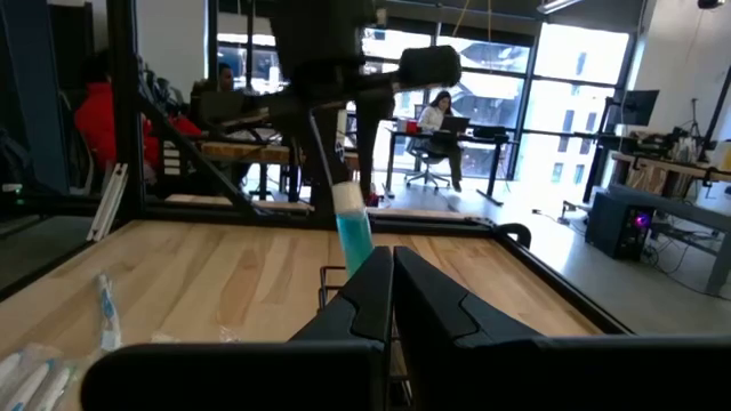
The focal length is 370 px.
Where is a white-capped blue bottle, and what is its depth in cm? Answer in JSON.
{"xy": [351, 216], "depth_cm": 26.8}
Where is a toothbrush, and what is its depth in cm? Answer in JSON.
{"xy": [29, 389], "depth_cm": 30.6}
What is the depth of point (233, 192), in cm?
72.2
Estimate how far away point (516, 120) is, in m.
4.489
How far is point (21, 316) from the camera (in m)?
0.400
